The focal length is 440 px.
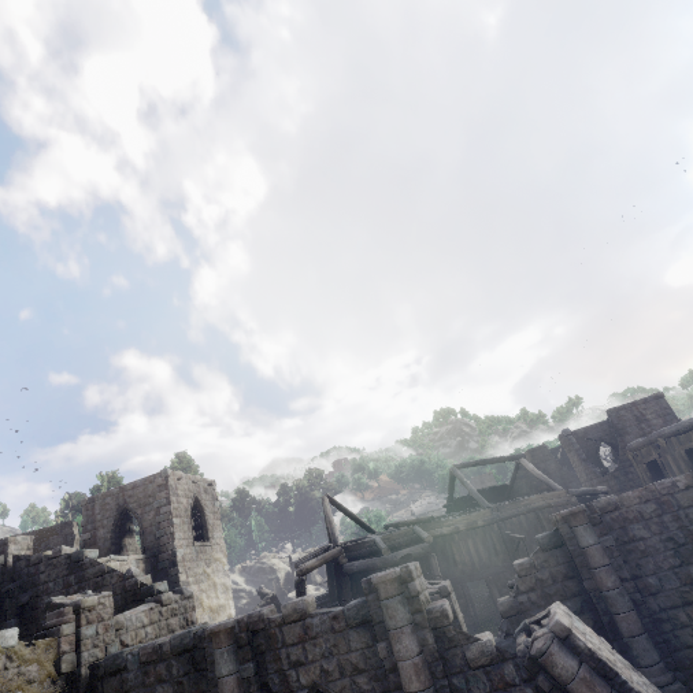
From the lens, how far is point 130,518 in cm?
2976

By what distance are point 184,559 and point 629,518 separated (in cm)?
2218

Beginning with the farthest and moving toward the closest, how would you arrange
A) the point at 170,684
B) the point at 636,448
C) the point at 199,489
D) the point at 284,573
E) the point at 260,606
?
the point at 284,573 > the point at 199,489 > the point at 260,606 > the point at 636,448 > the point at 170,684

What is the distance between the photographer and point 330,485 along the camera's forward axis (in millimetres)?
71658

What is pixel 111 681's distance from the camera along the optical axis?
11.9m

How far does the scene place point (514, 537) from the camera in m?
21.8

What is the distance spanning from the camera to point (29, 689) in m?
10.9

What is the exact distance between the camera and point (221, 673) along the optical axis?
35.1ft

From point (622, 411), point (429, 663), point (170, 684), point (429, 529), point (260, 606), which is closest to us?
point (429, 663)

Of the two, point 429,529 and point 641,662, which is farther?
point 429,529

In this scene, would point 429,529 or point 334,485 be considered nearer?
point 429,529

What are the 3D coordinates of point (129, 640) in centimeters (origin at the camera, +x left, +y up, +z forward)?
(728, -990, 1423)

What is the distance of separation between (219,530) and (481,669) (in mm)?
23841

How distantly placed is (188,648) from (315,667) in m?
3.66

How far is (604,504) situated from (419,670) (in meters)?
8.53

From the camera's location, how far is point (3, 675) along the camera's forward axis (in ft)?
34.5

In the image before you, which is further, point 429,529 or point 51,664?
point 429,529

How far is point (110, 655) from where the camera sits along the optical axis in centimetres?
1214

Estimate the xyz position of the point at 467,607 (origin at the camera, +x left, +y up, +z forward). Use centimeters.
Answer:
(-636, -1390, 2299)

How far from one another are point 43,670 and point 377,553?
636 inches

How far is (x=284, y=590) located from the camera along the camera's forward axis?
141 ft

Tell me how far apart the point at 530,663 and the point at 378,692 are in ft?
11.5

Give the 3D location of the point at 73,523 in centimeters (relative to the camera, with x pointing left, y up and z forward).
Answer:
(1920, -1260, 2994)
